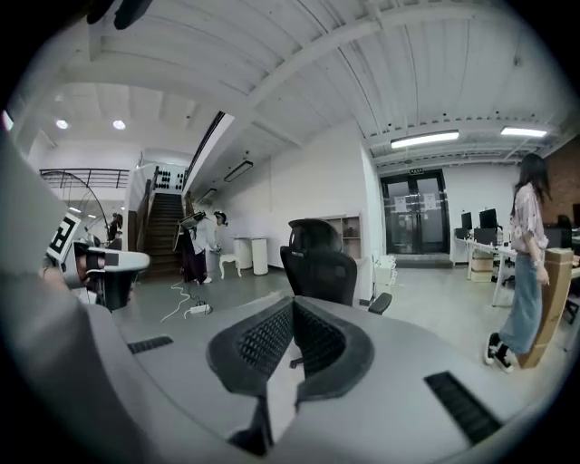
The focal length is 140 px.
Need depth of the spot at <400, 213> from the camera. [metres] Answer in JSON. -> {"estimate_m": 3.29}
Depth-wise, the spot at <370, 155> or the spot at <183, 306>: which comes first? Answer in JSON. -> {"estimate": "spot at <183, 306>"}
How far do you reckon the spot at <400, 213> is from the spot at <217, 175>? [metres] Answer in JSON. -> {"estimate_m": 5.36}
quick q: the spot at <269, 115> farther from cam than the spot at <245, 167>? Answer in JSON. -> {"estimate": false}
